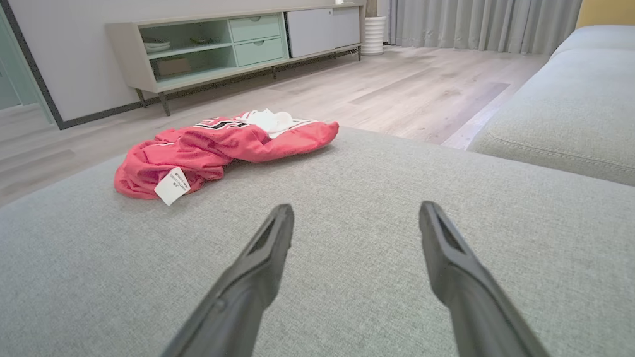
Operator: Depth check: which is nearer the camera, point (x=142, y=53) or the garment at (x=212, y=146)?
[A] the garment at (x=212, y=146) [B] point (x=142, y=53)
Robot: [A] the garment at (x=212, y=146)
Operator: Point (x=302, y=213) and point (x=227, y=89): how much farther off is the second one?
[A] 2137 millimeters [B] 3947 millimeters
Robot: [A] 2137 millimeters
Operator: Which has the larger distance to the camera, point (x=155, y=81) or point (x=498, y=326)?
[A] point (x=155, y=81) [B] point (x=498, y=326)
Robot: [A] point (x=155, y=81)
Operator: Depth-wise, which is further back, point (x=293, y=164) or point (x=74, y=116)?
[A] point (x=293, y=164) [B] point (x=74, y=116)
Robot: [B] point (x=74, y=116)
